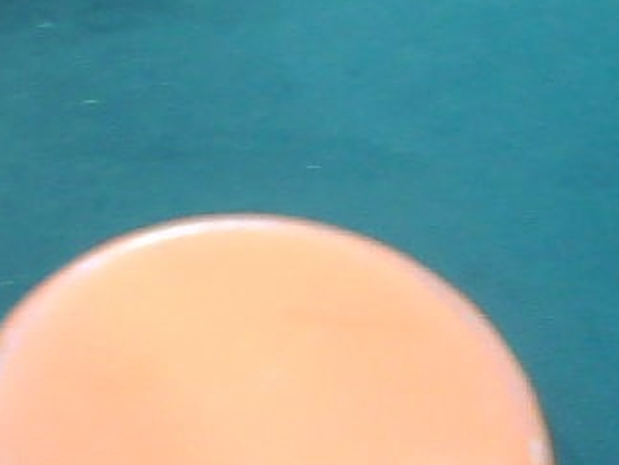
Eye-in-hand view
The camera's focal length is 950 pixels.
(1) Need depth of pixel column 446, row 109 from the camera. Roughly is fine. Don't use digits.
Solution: Six hundred sixty-five millimetres
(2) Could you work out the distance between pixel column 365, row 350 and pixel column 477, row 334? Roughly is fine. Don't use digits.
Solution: Twelve millimetres
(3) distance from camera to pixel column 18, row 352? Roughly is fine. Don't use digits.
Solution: Ninety millimetres
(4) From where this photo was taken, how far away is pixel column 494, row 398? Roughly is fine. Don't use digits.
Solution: Ninety-one millimetres
